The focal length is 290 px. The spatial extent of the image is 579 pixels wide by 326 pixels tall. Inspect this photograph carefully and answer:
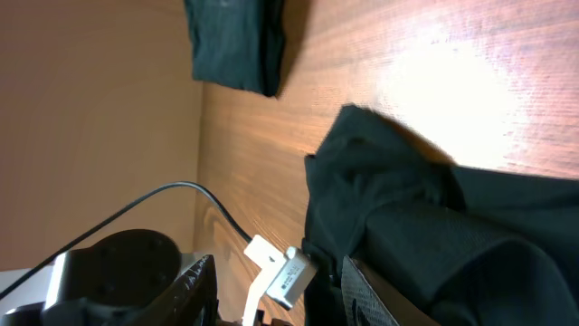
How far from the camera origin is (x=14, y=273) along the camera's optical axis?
71.7 cm

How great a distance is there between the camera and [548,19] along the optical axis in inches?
6.05

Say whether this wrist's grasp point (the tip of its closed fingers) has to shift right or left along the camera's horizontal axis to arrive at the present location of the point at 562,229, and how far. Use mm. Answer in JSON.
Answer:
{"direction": "right", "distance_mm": 136}

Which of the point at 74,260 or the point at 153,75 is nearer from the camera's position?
the point at 74,260

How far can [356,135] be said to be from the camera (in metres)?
0.238

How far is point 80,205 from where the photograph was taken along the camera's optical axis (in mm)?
754

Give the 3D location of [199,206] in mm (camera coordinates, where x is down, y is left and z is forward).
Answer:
(126, 250, 841)

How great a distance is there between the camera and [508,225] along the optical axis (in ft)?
0.539

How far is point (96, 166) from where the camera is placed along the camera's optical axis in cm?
75.3

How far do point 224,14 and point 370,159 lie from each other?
0.316 m

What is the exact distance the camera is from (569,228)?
0.141 meters

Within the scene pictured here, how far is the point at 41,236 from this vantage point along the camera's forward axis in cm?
72.6

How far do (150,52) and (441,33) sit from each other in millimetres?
747

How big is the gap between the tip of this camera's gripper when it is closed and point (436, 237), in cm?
9.8

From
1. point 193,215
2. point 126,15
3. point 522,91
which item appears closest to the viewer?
point 522,91

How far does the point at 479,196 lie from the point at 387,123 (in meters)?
0.092

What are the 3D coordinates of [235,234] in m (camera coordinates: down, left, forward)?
(0.138, 0.098, 0.565)

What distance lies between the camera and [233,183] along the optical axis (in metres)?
0.582

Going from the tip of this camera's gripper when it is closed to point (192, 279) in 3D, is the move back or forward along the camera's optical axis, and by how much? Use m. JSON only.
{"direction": "back", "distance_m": 0.021}

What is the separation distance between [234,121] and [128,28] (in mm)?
412

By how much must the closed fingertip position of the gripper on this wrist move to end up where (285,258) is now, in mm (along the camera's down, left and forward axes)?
(41, 1, 135)

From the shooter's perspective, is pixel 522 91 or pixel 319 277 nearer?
pixel 522 91

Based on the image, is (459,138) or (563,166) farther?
(459,138)

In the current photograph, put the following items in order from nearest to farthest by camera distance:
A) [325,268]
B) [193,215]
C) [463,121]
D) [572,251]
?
[572,251], [463,121], [325,268], [193,215]

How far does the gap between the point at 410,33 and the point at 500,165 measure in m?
0.120

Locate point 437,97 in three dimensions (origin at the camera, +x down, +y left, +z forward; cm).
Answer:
(-4.6, -10.7, 20.7)

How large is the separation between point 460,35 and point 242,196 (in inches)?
16.52
